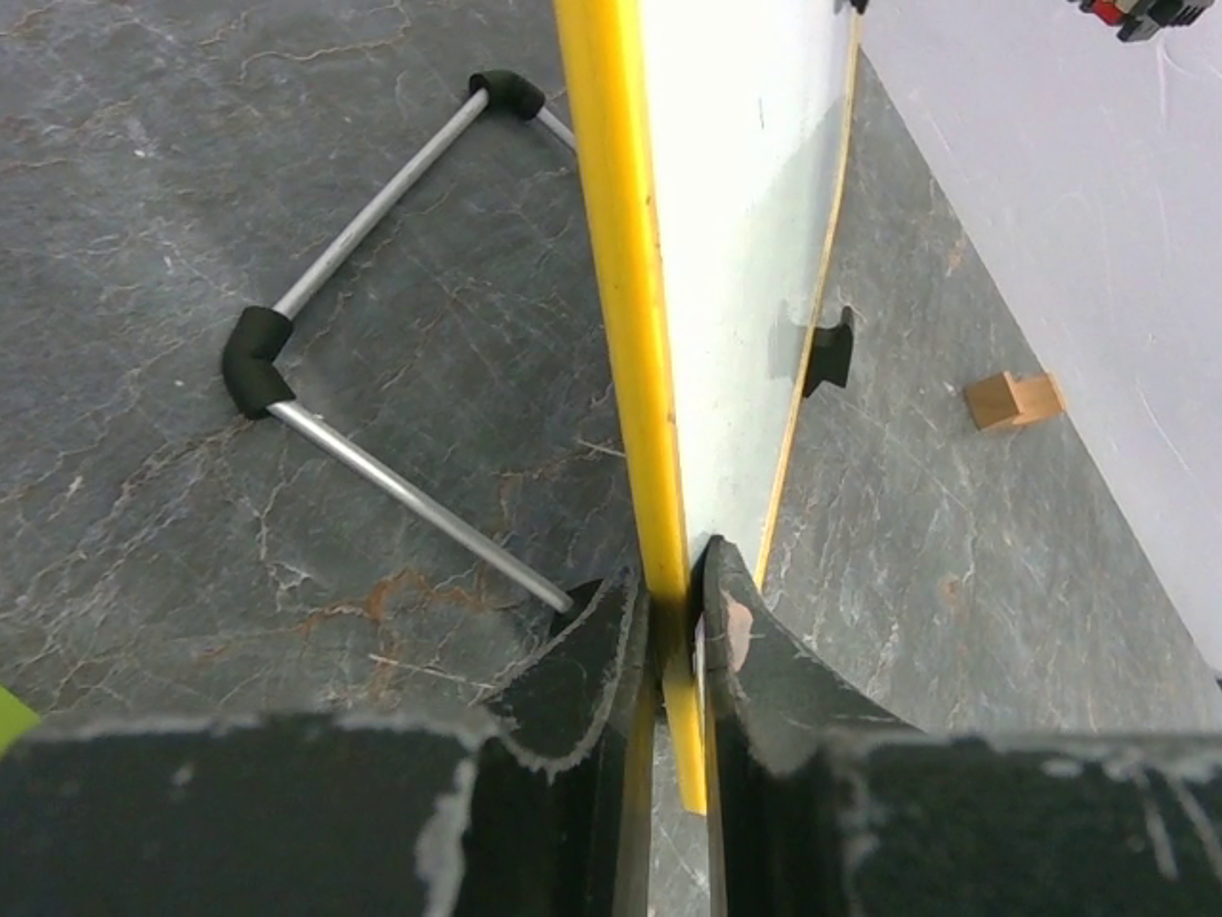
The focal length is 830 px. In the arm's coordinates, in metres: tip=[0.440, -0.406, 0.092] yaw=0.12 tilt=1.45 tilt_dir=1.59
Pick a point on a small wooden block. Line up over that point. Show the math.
Small wooden block: at (1011, 402)
Where the gripper would land: (472, 660)
Offset right in the image: about 0.283 m
Offset up in the image: about 0.192 m
Image right, in the arm's axes = (cos(yaw), sin(yaw)) = (cos(0.12), sin(0.12)) = (0.993, 0.120)
Image up, in the arm's axes = (-sin(yaw), cos(yaw)) = (-0.120, 0.993)
Move = offset right * image right + offset up * image up = 0.283 * (0.993, 0.120) + 0.192 * (-0.120, 0.993) = (0.258, 0.225) m
Goal = tip + move = (0.440, -0.406) + (0.258, 0.225) = (0.698, -0.181) m
Distance to move = sqrt(0.258^2 + 0.225^2) = 0.342 m
Lined up to begin with (within 0.02 m)? 0.342 >= 0.02, so no
